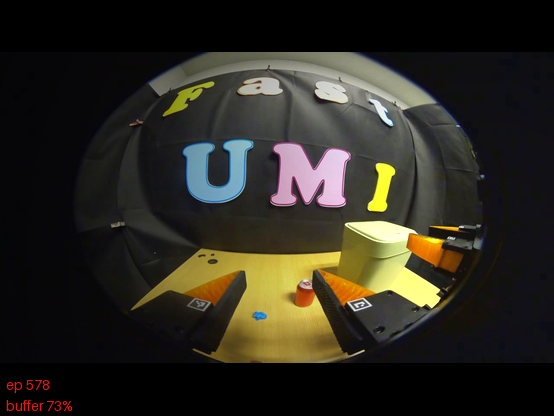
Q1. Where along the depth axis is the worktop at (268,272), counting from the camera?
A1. 55.6 cm

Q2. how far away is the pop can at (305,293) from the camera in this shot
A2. 33.1 cm

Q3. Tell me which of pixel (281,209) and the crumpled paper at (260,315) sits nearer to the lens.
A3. The crumpled paper at (260,315)

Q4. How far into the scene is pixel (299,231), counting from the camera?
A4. 65.5 cm

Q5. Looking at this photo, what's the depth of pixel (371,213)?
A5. 57.7 cm

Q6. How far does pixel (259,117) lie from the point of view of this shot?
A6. 51.4 cm

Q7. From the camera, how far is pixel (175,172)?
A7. 52.3 cm

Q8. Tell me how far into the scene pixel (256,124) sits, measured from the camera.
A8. 52.4 cm

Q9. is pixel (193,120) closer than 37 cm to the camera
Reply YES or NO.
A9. NO

